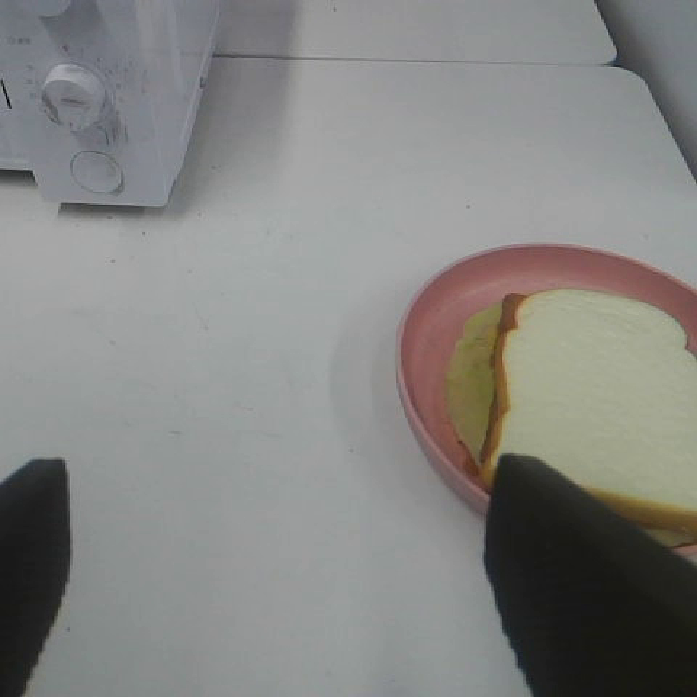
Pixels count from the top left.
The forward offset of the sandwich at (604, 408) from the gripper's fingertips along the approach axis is 0.22 m.
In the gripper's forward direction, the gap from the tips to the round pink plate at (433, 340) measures 0.31 m.
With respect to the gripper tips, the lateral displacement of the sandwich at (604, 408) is 0.17 m right.
